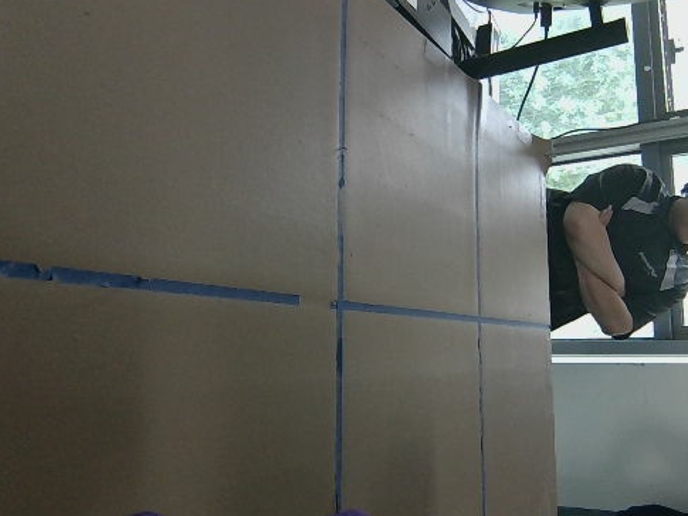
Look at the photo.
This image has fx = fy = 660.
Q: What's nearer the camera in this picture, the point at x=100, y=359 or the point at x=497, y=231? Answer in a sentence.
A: Between the point at x=100, y=359 and the point at x=497, y=231, the one that comes first in depth is the point at x=100, y=359.
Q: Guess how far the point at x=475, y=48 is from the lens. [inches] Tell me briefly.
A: The depth of the point at x=475, y=48 is 53.0 inches.
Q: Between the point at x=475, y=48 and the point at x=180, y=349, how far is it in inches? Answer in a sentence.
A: The distance of the point at x=180, y=349 from the point at x=475, y=48 is about 41.1 inches.
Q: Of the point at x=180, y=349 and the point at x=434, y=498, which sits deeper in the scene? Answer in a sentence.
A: Measured from the camera, the farther of the point at x=180, y=349 and the point at x=434, y=498 is the point at x=434, y=498.
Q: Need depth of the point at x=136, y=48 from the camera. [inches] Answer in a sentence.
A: From the viewpoint of this photo, the point at x=136, y=48 is 20.0 inches away.
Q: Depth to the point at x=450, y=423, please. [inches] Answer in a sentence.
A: From the viewpoint of this photo, the point at x=450, y=423 is 36.5 inches away.
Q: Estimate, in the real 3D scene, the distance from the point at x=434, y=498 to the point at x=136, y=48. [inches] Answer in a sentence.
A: The Euclidean distance from the point at x=434, y=498 to the point at x=136, y=48 measures 25.9 inches.
